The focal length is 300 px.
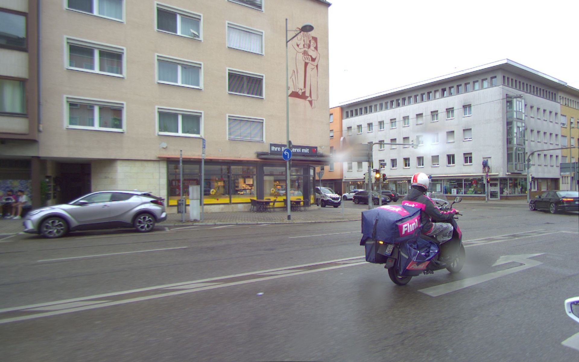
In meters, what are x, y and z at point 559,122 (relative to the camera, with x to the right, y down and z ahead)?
(40.62, -8.90, 45.03)

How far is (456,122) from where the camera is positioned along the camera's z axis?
1512 inches

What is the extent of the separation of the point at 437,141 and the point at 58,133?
4042cm

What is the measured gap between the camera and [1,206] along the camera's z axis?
1434 centimetres

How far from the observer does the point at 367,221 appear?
3.90m

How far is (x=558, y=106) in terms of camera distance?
44.2 meters

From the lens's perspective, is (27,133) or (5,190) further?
(5,190)

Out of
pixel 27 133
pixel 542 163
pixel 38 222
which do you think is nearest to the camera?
pixel 38 222

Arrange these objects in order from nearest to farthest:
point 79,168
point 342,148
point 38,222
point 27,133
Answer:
1. point 38,222
2. point 27,133
3. point 79,168
4. point 342,148

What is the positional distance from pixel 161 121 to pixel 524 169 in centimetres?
4301

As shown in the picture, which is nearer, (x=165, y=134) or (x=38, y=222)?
(x=38, y=222)

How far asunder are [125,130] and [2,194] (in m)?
6.40

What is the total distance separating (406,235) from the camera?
4335 millimetres

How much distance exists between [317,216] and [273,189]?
499 cm

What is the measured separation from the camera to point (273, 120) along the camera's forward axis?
20199 millimetres

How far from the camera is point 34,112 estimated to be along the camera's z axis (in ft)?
45.2

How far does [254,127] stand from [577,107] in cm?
5778

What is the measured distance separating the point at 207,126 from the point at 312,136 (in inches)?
301

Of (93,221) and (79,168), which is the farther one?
(79,168)

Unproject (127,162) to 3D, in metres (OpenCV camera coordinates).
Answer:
(-8.78, -1.09, 15.88)

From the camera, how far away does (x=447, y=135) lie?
1557 inches

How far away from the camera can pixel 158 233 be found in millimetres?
10152

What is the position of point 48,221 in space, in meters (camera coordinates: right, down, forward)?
(-7.92, 1.19, 9.66)
